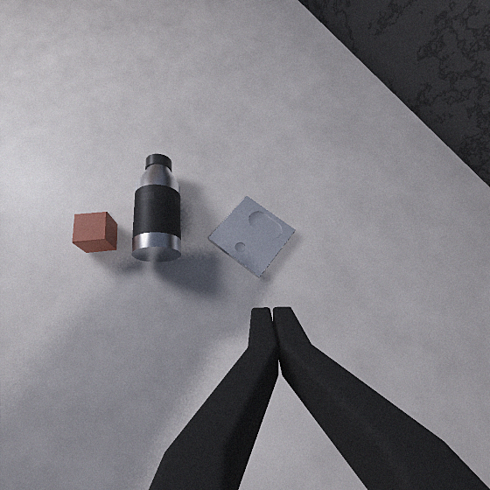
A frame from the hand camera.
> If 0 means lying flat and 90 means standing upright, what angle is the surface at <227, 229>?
~0 degrees.
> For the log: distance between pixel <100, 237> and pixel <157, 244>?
~2.6 inches.
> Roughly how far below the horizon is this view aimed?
~69 degrees.
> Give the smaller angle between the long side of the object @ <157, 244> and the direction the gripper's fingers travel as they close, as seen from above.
~86 degrees.
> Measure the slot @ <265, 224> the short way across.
~1.0 inches.
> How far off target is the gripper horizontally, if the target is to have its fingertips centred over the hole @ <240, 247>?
~3.9 inches.
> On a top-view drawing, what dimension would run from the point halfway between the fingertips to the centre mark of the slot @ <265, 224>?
~5.2 inches.
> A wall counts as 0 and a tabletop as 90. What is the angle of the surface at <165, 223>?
~58 degrees.
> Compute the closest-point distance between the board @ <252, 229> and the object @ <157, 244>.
~1.2 inches.
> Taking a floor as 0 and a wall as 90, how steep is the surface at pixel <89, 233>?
~0 degrees.
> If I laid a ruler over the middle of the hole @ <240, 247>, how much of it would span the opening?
~0.5 inches.
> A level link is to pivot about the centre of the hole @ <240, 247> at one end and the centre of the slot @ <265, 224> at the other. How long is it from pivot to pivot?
~1.7 inches.
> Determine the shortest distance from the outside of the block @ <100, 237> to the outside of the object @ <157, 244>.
~1.0 inches.
